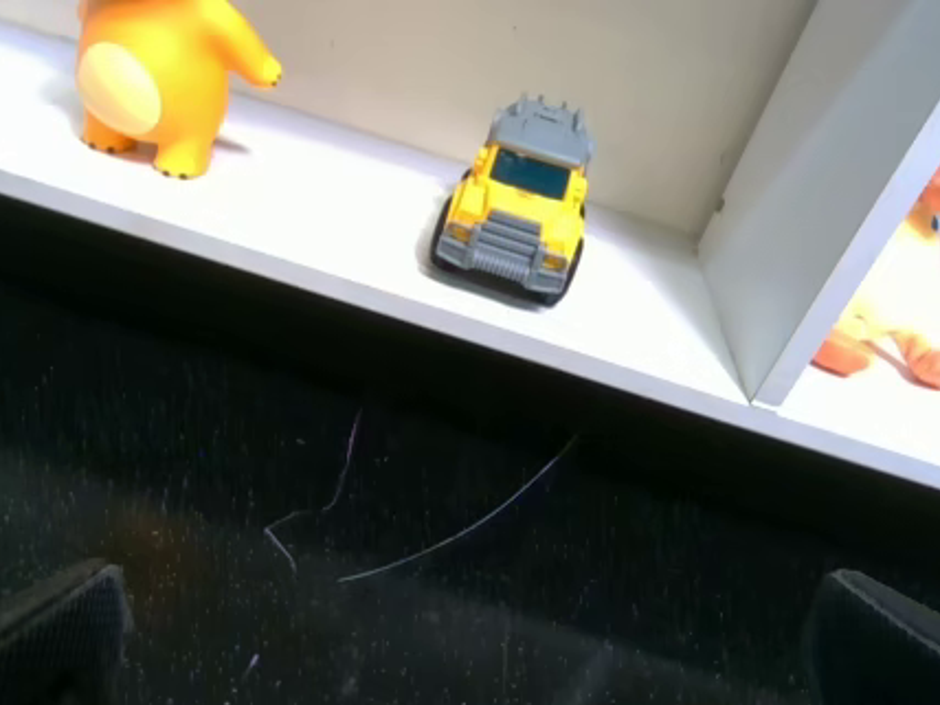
What would you say the width of the yellow truck is, in centimetres? No need to be exact. 5 cm wide.
How far does the camera sit from the orange duck, in centimetres? No need to be exact. 34 cm.
